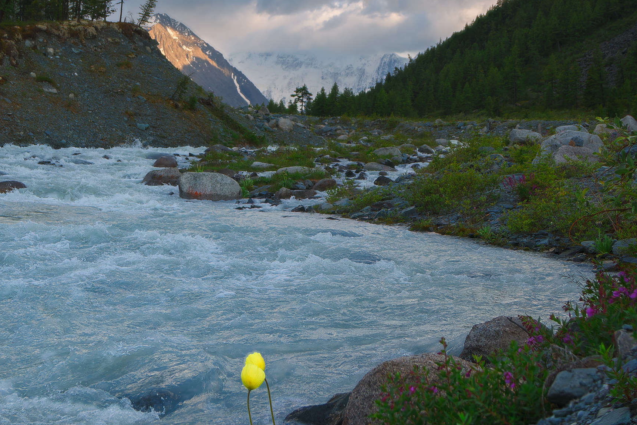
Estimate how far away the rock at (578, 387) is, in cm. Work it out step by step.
Edges: (547, 398), (601, 373)
True span ~ 40.0 cm
Span in pixels = sqrt((601 - 547)**2 + (398 - 373)**2) = 60 px
Focal length ~ 530 px
Depth = focal length * true span / span in pixels = 530 * 40.0 / 60 = 353.3 cm
